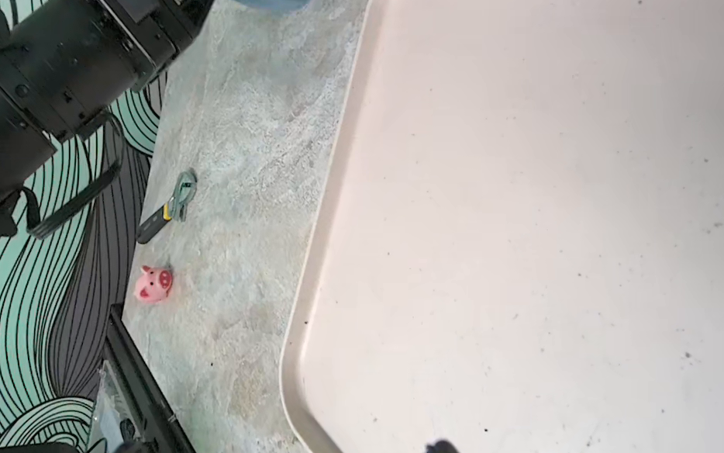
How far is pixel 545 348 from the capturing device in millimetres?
218

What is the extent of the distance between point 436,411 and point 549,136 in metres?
0.122

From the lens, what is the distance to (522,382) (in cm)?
22.5

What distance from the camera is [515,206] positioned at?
231 millimetres

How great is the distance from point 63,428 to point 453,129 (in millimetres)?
706

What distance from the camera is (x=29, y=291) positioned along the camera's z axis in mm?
615

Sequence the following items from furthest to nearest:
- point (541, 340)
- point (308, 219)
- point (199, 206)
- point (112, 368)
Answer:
point (112, 368), point (199, 206), point (308, 219), point (541, 340)

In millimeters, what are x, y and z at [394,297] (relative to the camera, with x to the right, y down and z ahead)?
(14, 32, 277)

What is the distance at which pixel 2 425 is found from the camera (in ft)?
2.099

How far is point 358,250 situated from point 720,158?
0.542ft

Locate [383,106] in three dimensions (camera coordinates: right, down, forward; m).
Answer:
(0.010, -0.063, 0.293)

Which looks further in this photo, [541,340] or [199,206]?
[199,206]

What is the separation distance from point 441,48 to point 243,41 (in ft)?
0.747

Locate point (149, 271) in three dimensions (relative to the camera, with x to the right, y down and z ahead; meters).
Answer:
(-0.218, 0.042, 0.514)

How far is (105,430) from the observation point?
62.6cm

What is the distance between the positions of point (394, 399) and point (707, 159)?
0.161 meters

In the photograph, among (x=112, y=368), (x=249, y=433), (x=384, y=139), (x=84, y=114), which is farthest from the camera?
(x=112, y=368)

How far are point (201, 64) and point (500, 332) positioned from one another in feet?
1.265

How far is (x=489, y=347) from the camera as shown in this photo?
9.26 inches

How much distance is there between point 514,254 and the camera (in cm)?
23.0

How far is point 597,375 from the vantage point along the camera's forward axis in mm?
205

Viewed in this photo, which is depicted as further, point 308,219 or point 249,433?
point 249,433

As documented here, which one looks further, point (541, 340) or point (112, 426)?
point (112, 426)
